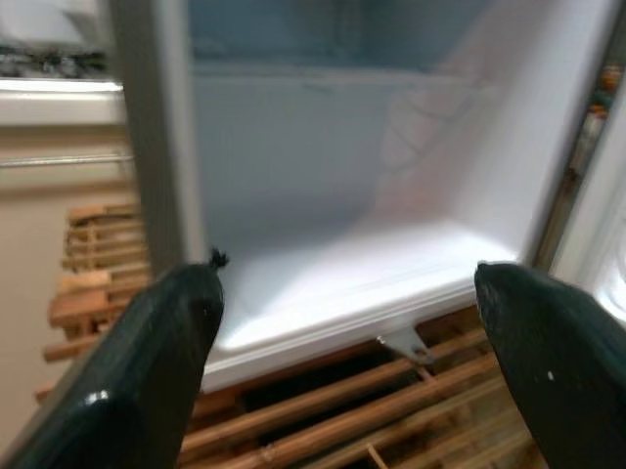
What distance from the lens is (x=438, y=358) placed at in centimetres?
36.9

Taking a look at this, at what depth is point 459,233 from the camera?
0.510 metres

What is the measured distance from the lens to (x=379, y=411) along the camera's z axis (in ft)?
1.025

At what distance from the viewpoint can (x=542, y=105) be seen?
402 mm

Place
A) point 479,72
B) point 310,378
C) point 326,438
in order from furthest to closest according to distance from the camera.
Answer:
point 479,72, point 310,378, point 326,438

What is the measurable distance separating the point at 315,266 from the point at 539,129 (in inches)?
10.77

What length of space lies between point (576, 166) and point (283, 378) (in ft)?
1.142

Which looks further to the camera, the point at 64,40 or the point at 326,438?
the point at 64,40

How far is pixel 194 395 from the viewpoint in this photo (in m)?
0.082

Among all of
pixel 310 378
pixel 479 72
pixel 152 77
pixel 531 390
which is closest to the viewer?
pixel 531 390

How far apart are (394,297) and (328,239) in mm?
126

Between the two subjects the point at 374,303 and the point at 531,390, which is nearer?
the point at 531,390

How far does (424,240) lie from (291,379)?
9.67 inches

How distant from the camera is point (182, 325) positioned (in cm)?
7.5

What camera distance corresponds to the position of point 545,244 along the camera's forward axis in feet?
1.434

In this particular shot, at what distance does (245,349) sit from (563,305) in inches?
10.71

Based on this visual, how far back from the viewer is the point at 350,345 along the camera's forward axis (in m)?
0.367

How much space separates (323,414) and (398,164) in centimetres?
36.7

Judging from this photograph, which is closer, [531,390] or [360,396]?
[531,390]

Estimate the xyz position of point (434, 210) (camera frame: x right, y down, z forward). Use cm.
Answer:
(16.4, -3.3, 54.5)

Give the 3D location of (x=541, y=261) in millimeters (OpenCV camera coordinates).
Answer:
(253, 30, 442)

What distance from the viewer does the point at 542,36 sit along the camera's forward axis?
0.389 metres

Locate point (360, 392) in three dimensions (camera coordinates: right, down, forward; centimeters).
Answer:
(3.8, 13.3, 33.4)
